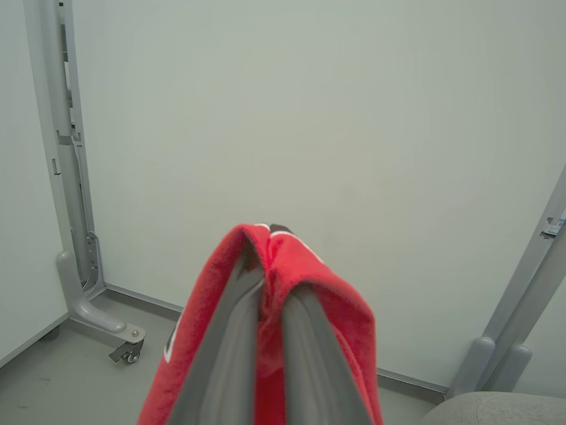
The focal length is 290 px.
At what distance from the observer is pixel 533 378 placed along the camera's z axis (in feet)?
2.02

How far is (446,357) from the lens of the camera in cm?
64.5

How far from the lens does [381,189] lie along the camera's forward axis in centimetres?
56.2

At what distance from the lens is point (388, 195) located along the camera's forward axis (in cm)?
56.3

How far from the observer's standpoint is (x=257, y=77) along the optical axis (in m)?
0.53

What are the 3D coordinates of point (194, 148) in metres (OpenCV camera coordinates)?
(-0.191, -0.139, 0.612)

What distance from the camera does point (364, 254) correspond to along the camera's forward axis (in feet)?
2.01

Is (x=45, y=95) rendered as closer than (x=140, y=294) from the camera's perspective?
Yes

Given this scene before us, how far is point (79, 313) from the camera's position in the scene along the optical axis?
0.67 m

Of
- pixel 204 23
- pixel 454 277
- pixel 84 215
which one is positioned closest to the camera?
pixel 204 23

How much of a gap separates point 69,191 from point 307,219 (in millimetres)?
590

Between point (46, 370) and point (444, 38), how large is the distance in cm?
105.2

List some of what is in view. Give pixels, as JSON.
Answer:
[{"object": "jersey", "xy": [348, 309]}]

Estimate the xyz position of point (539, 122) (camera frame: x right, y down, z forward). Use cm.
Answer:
(40.8, -14.3, 47.6)

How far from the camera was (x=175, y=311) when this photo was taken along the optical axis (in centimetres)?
85.6

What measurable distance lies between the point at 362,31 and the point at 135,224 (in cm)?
65.6

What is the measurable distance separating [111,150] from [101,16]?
28.2cm

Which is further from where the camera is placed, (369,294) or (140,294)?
(140,294)
